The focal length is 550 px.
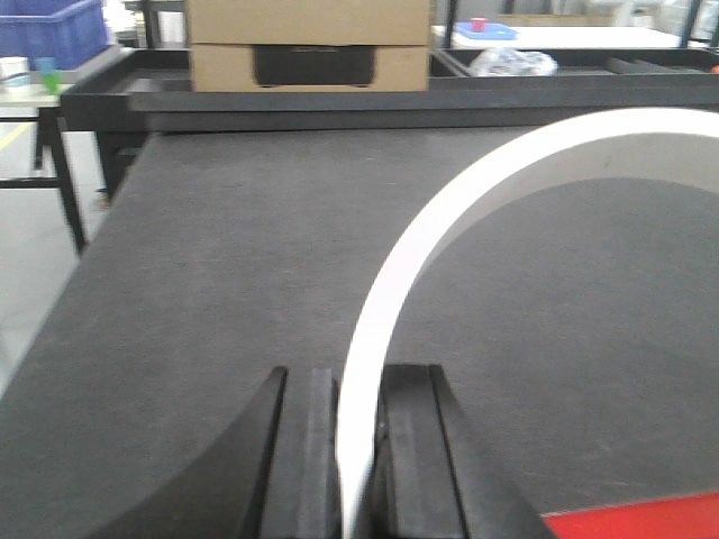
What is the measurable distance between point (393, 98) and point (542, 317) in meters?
0.656

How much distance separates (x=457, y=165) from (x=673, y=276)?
16.53 inches

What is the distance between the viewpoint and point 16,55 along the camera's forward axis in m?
1.654

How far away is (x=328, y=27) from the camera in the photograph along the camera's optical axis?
1.073 metres

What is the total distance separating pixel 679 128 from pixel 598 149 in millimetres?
20

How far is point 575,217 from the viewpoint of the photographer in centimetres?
80.0

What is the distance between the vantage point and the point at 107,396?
0.487 metres

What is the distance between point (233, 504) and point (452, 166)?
0.952 metres

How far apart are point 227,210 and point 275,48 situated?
424 mm

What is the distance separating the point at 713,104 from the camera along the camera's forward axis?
1.176 meters

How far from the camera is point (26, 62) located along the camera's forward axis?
1593mm

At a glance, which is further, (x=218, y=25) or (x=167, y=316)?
(x=218, y=25)

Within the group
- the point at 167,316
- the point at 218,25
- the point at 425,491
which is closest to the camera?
the point at 425,491

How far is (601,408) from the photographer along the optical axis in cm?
46.7

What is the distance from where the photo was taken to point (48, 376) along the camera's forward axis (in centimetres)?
51.2

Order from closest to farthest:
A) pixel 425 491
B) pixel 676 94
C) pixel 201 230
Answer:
pixel 425 491, pixel 201 230, pixel 676 94

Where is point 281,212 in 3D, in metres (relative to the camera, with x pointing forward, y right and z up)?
(0.814, -0.096, 0.047)

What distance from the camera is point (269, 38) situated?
107.0 centimetres

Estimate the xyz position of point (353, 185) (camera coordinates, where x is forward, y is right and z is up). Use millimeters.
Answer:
(903, 11, 96)

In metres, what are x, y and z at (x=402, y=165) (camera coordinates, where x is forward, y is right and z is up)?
(0.987, 0.100, 0.141)

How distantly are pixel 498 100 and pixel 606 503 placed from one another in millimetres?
907

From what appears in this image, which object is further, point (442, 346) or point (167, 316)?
point (167, 316)

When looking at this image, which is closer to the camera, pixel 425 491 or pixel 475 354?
pixel 425 491
